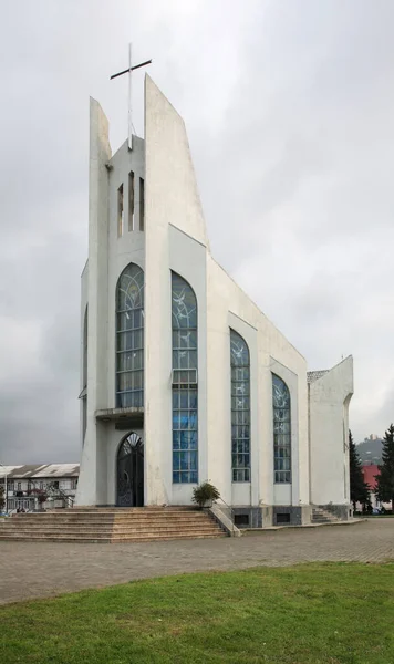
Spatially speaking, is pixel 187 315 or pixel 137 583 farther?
pixel 187 315

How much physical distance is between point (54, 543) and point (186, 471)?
7963mm

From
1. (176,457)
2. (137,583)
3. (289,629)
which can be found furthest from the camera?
(176,457)

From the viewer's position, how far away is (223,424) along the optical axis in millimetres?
30562

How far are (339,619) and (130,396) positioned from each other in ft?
75.8

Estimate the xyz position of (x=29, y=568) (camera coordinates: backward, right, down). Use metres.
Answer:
(-14.44, -3.34, 4.70)

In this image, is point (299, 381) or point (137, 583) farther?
point (299, 381)

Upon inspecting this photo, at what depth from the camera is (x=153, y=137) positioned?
3066cm

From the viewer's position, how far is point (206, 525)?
25766 mm

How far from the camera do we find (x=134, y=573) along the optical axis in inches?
515

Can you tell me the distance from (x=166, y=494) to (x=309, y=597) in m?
19.2

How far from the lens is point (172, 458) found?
95.1ft

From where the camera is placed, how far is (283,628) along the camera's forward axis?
25.8 ft

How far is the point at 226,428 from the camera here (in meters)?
30.8

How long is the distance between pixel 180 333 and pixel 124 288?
3.80 m

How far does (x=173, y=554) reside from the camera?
17.4 m

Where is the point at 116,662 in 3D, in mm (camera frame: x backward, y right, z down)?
(-6309, -698, 2872)

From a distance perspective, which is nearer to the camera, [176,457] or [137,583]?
[137,583]

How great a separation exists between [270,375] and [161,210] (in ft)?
31.3

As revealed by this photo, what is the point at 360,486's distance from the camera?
61.2 meters

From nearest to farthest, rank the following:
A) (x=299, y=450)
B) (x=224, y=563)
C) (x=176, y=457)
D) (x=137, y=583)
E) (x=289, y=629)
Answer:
1. (x=289, y=629)
2. (x=137, y=583)
3. (x=224, y=563)
4. (x=176, y=457)
5. (x=299, y=450)

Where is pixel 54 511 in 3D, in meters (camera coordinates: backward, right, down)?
(-26.81, -5.26, 6.65)

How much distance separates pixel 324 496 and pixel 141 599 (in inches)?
1215
